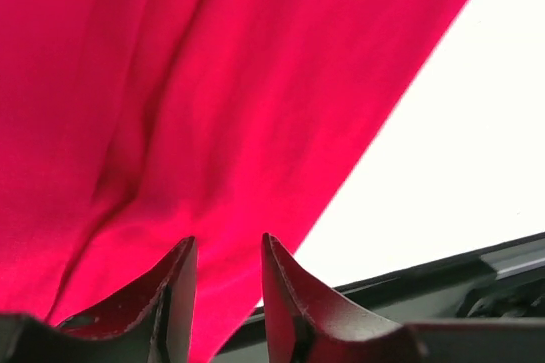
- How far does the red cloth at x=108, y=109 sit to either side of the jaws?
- Left 36 mm
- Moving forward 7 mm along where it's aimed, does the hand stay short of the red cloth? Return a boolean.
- True
